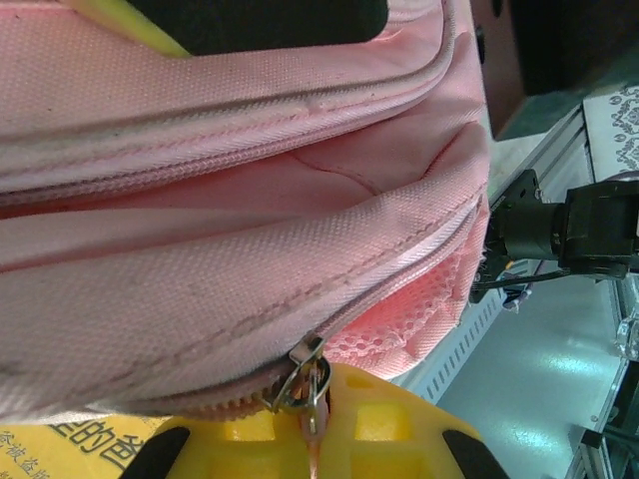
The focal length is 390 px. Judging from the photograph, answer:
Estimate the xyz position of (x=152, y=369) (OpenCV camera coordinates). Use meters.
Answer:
(-0.030, 0.024, 0.073)

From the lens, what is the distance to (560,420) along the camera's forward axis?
0.60 metres

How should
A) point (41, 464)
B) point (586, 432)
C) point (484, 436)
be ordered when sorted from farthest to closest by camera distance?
point (586, 432) > point (484, 436) > point (41, 464)

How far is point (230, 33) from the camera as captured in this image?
0.06 meters

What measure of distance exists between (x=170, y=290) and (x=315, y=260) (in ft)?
0.10

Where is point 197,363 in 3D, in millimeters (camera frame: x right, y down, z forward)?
(-23, 24, 77)

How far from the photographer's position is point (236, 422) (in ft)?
0.23

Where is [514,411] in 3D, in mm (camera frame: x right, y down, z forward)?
(262, 220, 506)

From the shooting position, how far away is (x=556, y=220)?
0.40 m

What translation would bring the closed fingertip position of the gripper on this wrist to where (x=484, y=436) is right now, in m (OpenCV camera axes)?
(0.202, 0.194, 0.365)

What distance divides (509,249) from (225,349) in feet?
1.41

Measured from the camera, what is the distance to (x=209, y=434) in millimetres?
62

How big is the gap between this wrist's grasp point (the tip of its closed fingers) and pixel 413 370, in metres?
0.30

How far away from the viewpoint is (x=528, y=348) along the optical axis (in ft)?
1.72

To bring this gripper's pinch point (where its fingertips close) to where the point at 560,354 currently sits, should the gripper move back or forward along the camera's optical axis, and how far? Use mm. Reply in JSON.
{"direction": "forward", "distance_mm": 501}

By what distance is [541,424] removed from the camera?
55.9 cm

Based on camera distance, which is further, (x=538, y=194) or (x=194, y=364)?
(x=538, y=194)

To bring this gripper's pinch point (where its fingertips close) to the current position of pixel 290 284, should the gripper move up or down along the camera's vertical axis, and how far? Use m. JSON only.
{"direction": "up", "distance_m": 0.025}

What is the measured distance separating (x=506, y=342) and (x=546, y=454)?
9.14 inches

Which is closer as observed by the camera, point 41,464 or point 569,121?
point 41,464

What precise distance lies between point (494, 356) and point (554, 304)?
18.1cm

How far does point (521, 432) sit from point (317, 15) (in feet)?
2.00

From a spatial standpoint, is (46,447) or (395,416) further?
(46,447)

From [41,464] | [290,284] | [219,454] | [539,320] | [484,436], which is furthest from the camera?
[539,320]

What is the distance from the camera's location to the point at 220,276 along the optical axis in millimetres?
80

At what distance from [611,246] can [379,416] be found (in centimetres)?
37.1

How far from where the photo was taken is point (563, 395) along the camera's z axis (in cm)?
60.9
